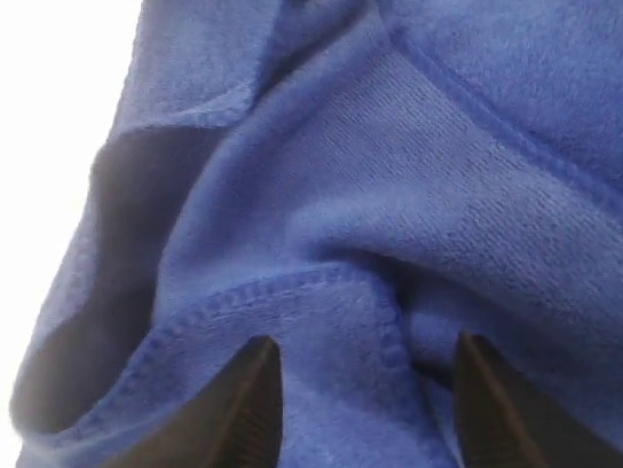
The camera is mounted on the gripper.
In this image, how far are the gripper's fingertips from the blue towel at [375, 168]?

Approximately 0.054m.

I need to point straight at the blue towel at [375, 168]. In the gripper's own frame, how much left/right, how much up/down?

0.003m to the right, then 0.034m up.

